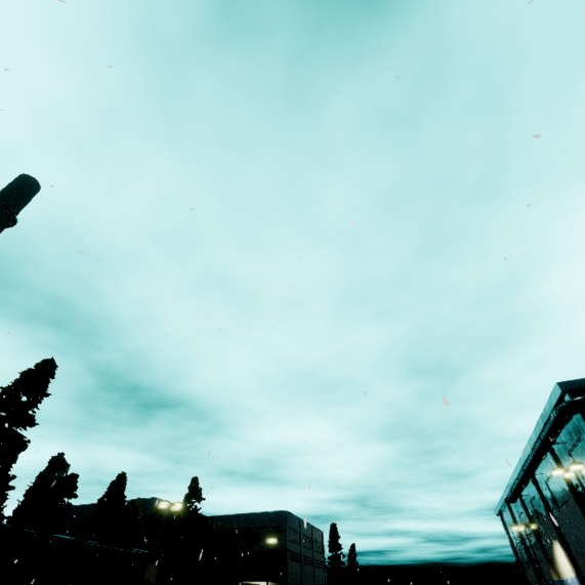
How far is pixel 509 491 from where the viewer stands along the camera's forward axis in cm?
4835

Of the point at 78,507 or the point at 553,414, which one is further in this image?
the point at 78,507

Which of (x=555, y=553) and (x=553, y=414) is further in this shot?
(x=555, y=553)

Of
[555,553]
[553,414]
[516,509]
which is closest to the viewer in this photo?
[553,414]

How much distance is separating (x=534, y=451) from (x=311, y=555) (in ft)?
171

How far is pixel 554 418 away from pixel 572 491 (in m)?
9.47

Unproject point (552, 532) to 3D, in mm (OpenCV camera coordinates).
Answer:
(29654, 27418, 38200)

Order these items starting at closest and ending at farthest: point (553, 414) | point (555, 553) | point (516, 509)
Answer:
1. point (553, 414)
2. point (555, 553)
3. point (516, 509)

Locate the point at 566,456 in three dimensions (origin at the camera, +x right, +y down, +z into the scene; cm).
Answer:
(2459, 1478, 3040)

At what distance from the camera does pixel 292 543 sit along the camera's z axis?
56478 millimetres

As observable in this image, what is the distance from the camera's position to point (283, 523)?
183ft

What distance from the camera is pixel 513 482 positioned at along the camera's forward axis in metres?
44.8

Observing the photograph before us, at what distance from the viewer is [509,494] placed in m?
45.8

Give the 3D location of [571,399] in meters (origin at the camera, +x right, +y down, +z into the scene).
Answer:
(21.08, 8.07, 25.73)

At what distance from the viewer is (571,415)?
25.5 metres

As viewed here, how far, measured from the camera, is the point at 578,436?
27.5 metres

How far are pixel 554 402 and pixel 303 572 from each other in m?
54.4

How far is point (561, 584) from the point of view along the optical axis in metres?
39.4

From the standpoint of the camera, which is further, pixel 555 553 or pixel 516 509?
pixel 516 509

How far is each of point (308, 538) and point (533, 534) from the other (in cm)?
3954

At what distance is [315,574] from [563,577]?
42477 mm

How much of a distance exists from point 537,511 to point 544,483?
8.80m

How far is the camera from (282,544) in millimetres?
53825
